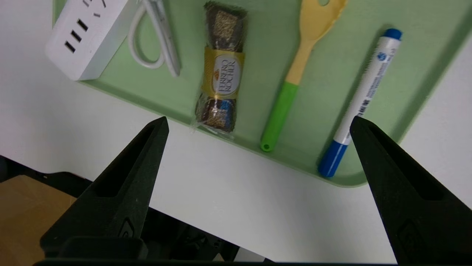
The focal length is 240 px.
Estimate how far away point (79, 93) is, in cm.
29.6
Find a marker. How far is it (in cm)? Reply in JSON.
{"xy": [389, 41], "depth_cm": 19.8}
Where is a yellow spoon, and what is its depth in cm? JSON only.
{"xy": [318, 16], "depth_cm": 20.6}
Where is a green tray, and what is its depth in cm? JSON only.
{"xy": [433, 21], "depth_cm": 20.2}
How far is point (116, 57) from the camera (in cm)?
26.9
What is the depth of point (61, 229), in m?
0.062
